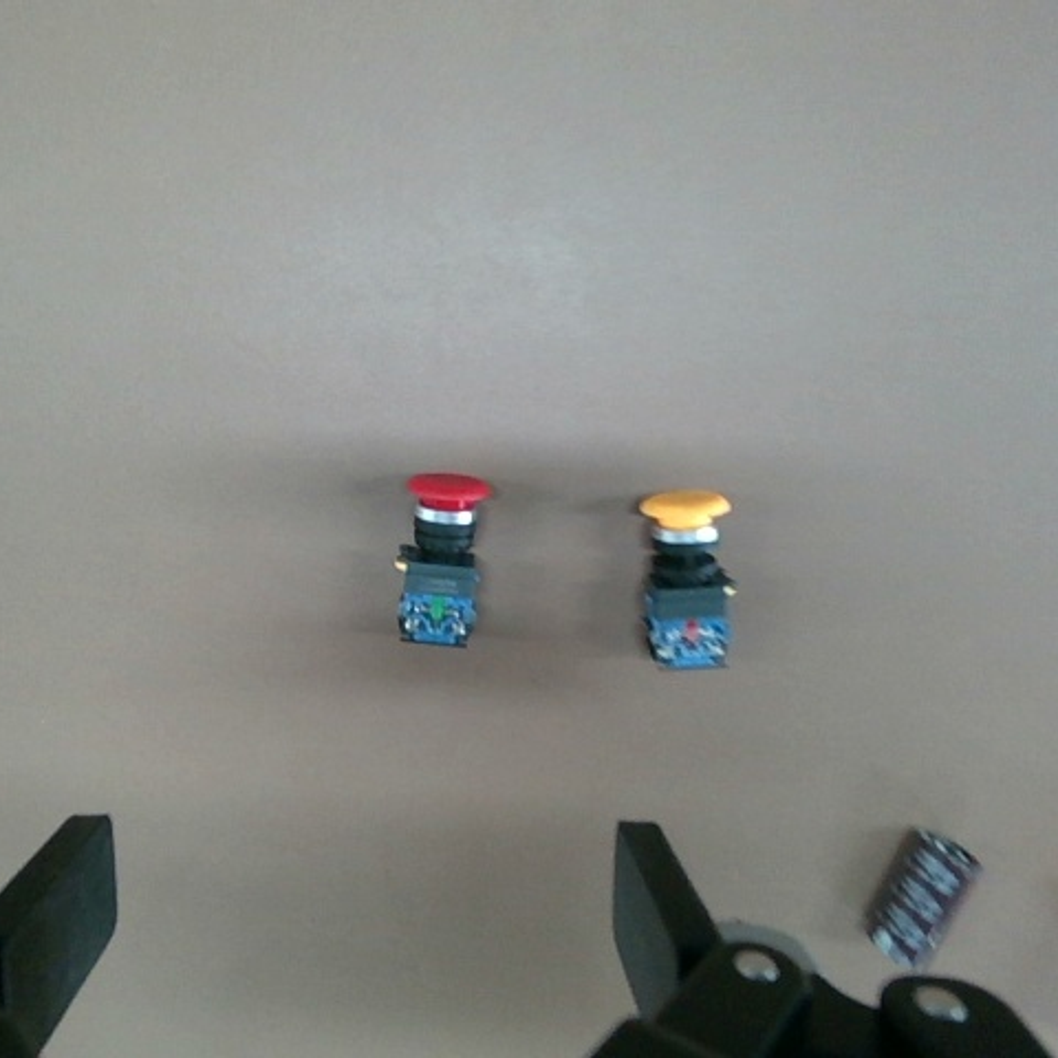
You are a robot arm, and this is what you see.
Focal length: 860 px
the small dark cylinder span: 65 millimetres
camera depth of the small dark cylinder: 416 millimetres
